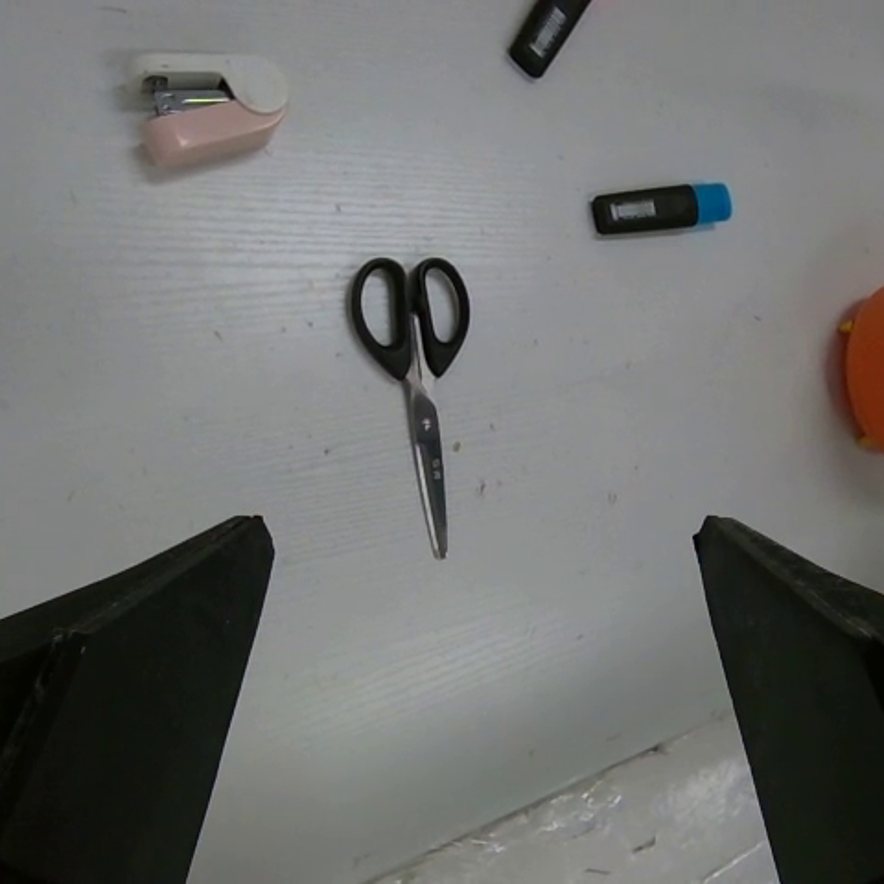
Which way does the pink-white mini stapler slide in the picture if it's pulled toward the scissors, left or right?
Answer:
right
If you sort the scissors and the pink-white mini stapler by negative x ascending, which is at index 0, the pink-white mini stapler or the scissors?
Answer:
the scissors
